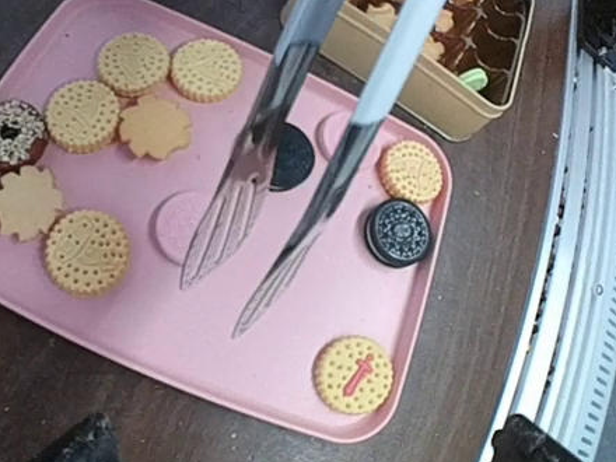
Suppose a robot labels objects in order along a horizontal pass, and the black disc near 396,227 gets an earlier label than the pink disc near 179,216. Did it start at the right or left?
right
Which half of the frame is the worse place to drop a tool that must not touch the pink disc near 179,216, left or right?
left
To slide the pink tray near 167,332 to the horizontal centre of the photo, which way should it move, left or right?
right
